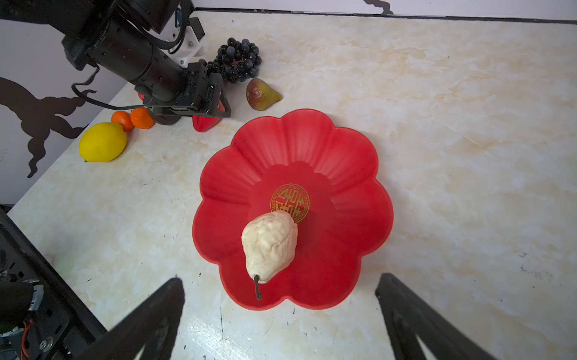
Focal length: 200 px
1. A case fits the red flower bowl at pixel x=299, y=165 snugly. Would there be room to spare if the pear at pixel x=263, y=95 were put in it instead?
Yes
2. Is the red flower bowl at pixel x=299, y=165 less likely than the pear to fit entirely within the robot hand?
Yes
